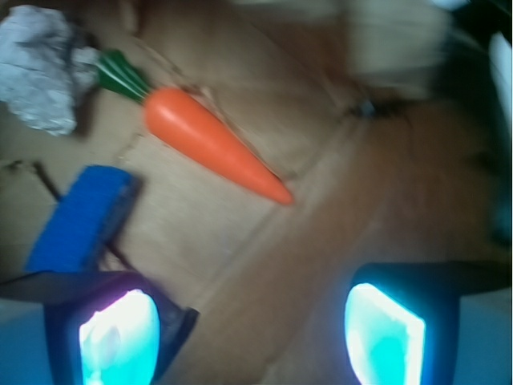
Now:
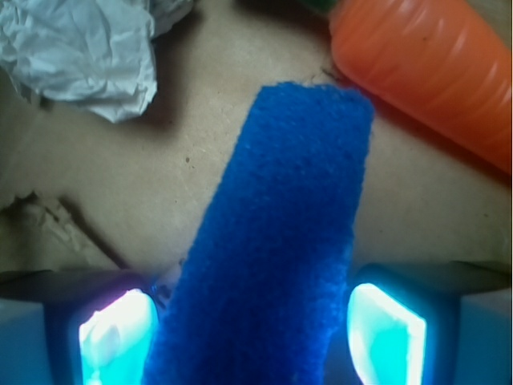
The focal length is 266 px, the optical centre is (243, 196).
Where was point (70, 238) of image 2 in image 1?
[36, 181]
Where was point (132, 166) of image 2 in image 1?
[67, 152]
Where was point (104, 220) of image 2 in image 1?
[52, 175]
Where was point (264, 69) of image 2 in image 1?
[132, 115]
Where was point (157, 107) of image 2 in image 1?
[80, 128]
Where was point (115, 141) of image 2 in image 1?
[60, 139]
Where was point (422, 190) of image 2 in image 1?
[196, 185]
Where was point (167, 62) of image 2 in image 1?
[88, 104]
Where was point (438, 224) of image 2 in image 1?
[200, 203]
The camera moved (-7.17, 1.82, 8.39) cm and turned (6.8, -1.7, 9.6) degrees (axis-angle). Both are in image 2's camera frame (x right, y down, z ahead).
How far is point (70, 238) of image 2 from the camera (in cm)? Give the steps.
In image 1: (36, 181)
Lens distortion: too large to triangulate
Depth: about 7.0 cm
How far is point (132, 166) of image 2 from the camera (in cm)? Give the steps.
In image 1: (67, 152)
Lens distortion: too large to triangulate
Depth: about 7.4 cm
